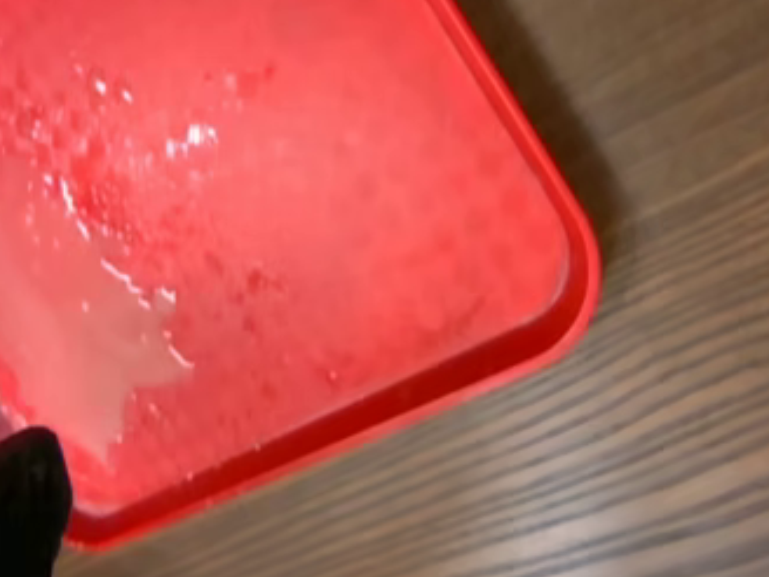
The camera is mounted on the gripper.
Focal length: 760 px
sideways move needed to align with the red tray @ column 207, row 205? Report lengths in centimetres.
left 10.7
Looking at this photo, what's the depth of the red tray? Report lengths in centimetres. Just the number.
35.8
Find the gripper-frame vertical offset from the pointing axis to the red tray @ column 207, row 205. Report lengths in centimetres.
down 8.5
